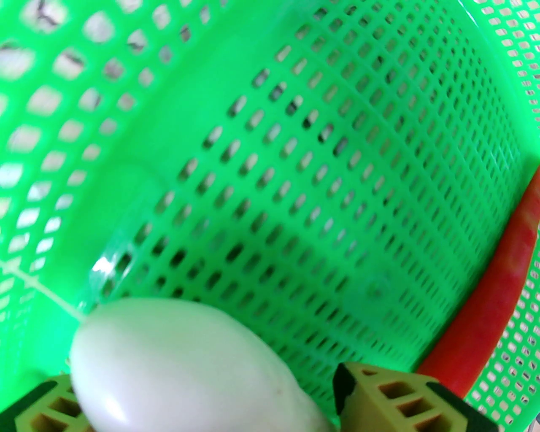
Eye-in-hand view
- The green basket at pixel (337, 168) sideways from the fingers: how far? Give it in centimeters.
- right 2.8 cm
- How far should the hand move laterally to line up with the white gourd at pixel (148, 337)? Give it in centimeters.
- left 2.4 cm
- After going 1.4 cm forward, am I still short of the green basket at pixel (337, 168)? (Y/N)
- Y
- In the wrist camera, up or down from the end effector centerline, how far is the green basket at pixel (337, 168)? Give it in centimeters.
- up 5.9 cm
